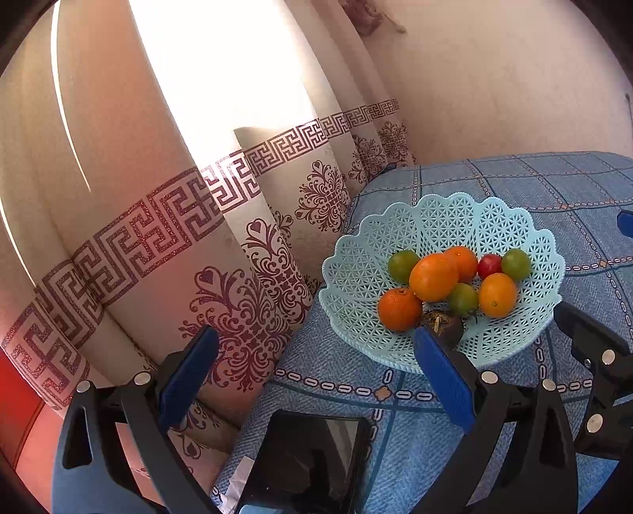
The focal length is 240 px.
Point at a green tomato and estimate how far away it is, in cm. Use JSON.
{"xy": [403, 261], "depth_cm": 22.9}
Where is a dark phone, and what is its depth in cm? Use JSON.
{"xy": [311, 459], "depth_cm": 12.6}
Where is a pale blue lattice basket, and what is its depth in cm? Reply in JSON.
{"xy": [438, 223], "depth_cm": 25.7}
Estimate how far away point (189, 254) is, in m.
0.16
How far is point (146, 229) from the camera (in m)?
0.14
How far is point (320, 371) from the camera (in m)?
0.20
